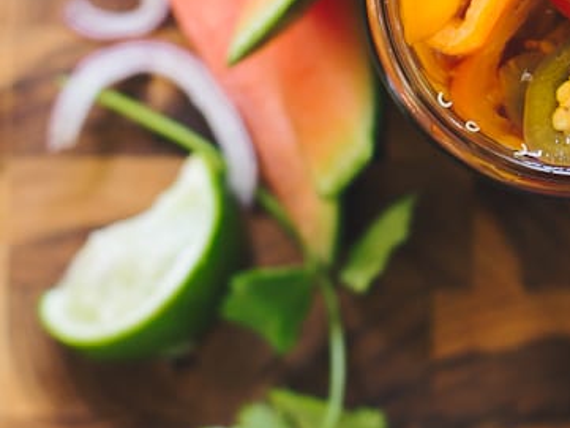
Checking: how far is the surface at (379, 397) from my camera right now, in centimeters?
55.0 cm
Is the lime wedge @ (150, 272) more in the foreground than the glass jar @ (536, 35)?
No
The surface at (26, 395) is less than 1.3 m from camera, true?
Yes
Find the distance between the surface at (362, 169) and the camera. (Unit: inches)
21.2 in
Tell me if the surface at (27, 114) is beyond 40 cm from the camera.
Yes
